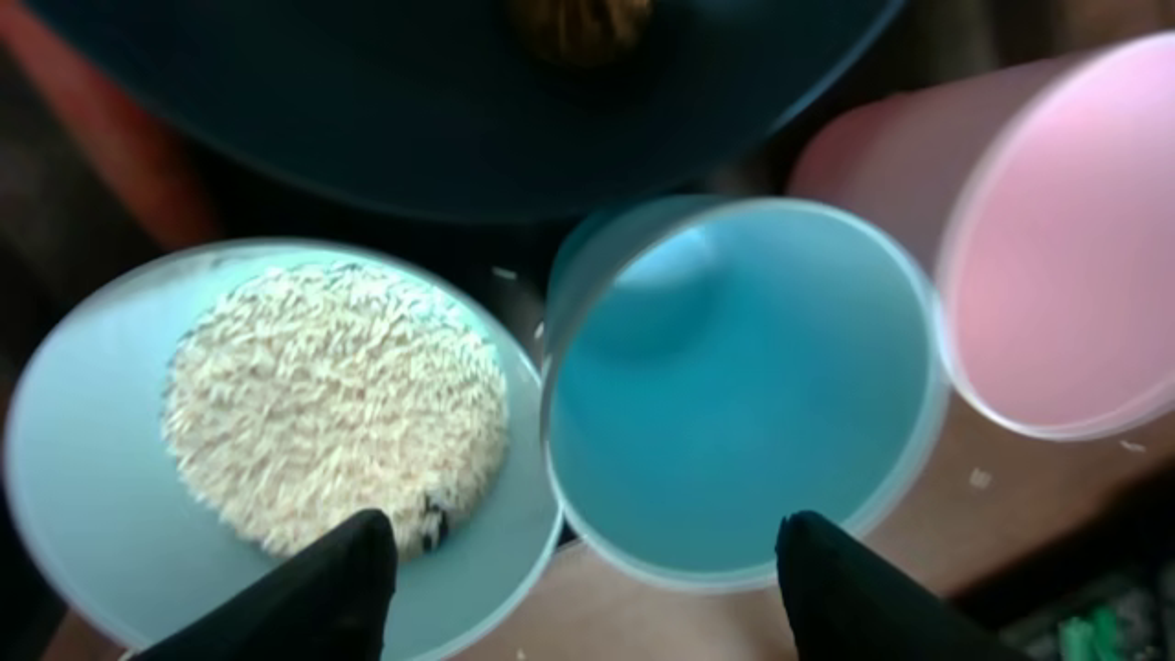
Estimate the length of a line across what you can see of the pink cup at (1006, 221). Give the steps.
Physical size ≈ 7.5 cm
Endpoints: (974, 79), (1056, 439)
Size in the image = √((1056 - 974)² + (439 - 79)²) = 369 px
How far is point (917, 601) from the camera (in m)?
0.065
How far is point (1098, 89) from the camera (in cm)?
9.7
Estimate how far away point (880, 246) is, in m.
0.101
